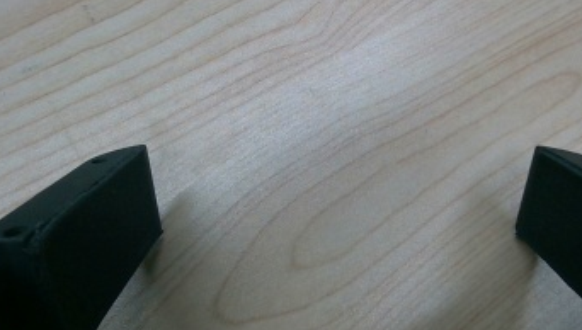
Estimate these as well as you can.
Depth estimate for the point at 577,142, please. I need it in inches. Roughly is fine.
4 inches or so.

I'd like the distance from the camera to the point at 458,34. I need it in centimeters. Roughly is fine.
Approximately 12 centimeters.

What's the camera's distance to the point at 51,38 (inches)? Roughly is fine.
Maybe 5 inches.

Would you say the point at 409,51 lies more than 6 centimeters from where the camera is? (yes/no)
yes

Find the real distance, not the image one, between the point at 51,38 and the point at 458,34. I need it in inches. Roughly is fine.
I get 5 inches.

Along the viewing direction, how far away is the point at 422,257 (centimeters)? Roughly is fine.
Its depth is about 9 centimeters.

